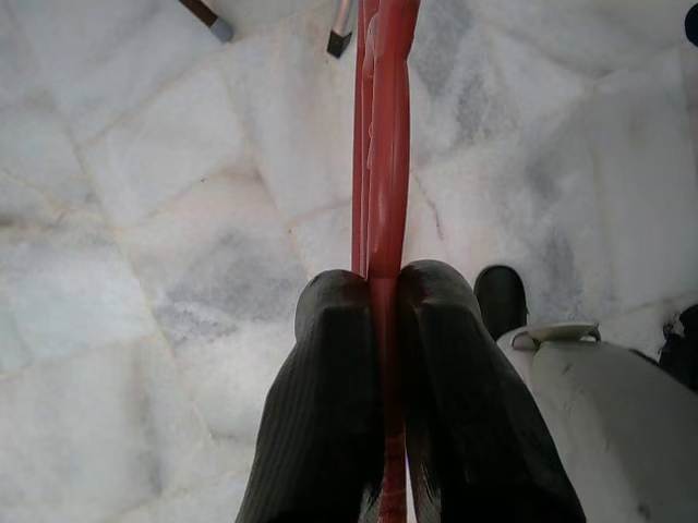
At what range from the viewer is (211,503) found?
2.305 ft

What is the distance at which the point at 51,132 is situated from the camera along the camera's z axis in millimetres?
683

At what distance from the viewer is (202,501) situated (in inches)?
27.70

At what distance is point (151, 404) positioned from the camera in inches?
27.77

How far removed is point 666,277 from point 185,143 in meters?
0.699

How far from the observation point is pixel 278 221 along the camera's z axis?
64.5 cm

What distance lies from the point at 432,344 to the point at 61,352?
813 mm

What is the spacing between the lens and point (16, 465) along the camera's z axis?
73.2cm

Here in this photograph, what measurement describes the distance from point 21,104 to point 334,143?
50.3 cm

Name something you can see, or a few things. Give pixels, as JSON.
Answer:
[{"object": "thin red plastic hanger", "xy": [382, 130]}]

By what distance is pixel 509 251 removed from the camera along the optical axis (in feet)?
1.989

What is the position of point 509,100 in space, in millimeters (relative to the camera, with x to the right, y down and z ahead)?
(212, -219, 593)

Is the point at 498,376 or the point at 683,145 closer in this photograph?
the point at 498,376

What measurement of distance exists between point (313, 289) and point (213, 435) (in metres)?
0.698

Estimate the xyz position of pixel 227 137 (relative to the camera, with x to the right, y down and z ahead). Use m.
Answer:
(-0.184, -0.183, 0.644)

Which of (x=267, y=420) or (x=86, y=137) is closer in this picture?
(x=267, y=420)

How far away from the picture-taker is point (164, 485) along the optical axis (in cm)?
70.5
